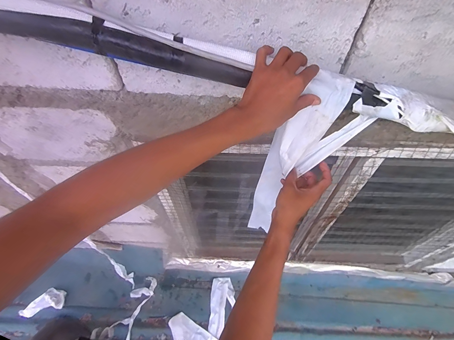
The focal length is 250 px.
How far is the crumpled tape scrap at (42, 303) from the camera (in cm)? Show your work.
Edge pixels: (18, 311), (65, 298)
Physical span ≈ 22.4 cm
Span in pixels = √((65 − 18)² + (311 − 298)²) = 49 px
Depth = focal length × physical span / span in pixels = 250 × 22.4 / 49 = 114.3 cm
